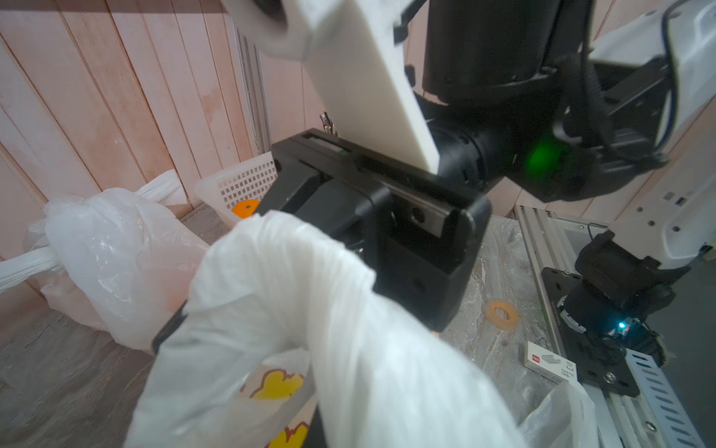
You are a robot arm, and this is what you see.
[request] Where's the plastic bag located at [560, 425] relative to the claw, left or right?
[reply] Hmm, right.
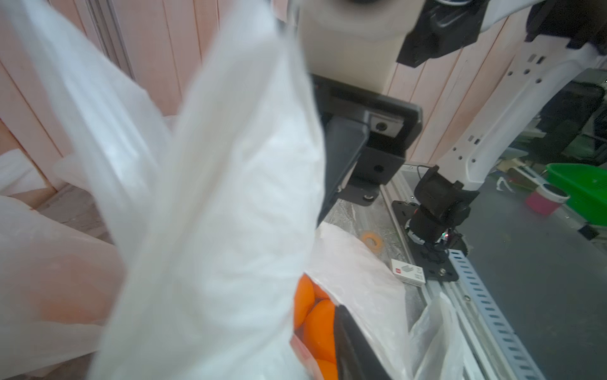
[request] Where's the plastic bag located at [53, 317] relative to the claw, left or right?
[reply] Hmm, left.
